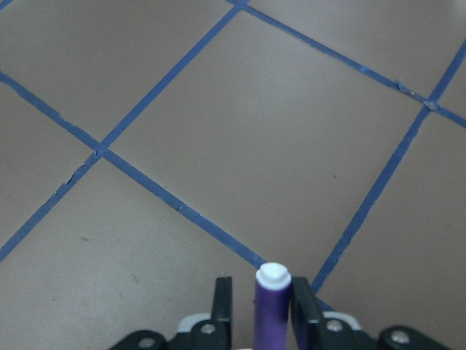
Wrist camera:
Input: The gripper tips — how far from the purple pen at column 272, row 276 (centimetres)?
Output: My estimate: 1.9cm.
